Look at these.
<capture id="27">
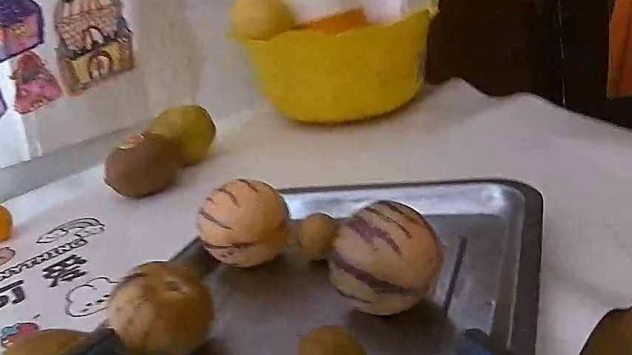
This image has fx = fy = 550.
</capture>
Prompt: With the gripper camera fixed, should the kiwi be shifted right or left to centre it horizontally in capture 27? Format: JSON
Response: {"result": "right"}

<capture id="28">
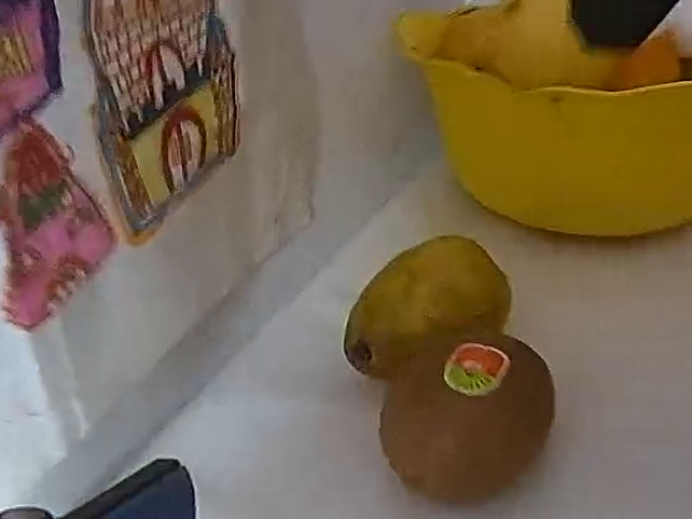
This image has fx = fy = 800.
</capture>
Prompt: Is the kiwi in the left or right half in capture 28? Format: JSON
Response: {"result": "right"}

